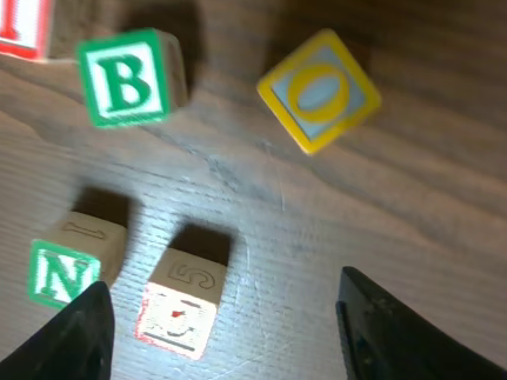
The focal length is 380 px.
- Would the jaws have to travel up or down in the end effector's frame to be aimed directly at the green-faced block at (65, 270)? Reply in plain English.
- In the tool frame, pointing straight at the green-faced block at (65, 270) requires the gripper to move down.
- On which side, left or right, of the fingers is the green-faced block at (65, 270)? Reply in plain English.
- I'd say left.
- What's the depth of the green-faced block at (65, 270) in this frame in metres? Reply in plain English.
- The green-faced block at (65, 270) sits about 0.154 meters away.
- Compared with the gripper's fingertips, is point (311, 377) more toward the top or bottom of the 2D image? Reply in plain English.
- Point (311, 377) is closer to the bottom edge than the gripper's fingertips.
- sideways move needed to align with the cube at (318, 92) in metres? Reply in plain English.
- Best guess: 0.033 meters to the right.
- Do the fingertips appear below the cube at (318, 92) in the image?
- Yes.
